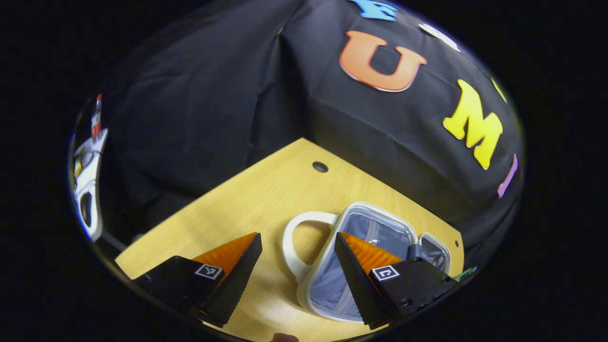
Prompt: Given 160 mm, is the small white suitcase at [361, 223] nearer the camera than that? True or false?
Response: False

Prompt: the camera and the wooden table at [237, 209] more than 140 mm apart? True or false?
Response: True

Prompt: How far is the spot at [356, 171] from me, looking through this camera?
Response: The spot at [356, 171] sits about 479 mm away.

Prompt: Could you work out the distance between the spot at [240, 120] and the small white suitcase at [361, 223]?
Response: Somewhere around 517 mm.

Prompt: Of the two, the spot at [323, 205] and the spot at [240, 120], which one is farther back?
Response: That would be the spot at [240, 120].

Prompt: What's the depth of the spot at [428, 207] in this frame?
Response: 454 mm.

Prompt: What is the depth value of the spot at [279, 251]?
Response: It's about 193 mm away.

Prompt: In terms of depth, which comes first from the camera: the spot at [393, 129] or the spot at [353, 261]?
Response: Pretty sure it's the spot at [353, 261].

